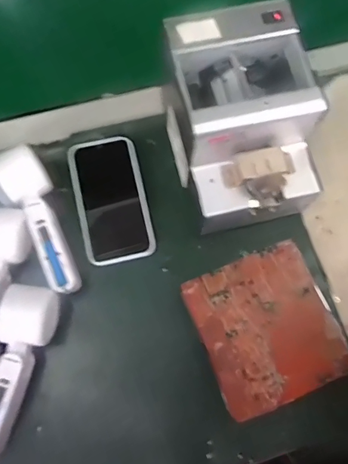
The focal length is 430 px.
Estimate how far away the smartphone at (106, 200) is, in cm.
49.3
